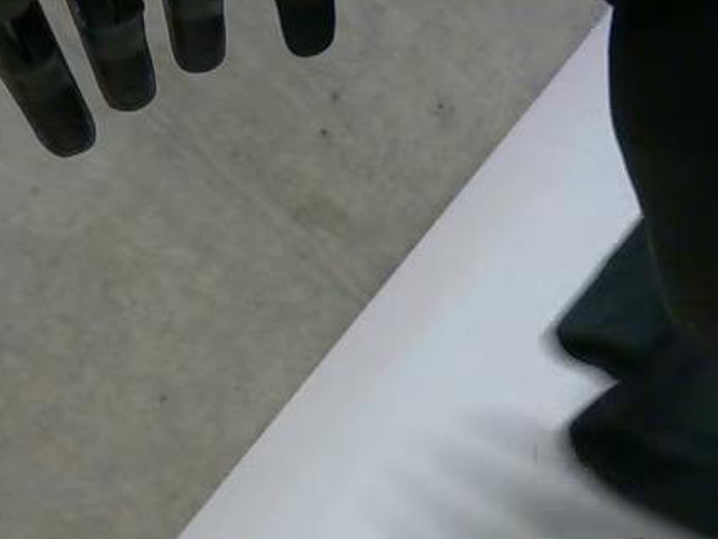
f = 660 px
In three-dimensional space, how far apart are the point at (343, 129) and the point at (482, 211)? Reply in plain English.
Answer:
They're about 17.7 cm apart.
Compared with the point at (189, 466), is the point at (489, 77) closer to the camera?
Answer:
no
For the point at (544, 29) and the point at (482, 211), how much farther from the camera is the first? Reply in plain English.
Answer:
Depth difference is 15.6 cm.
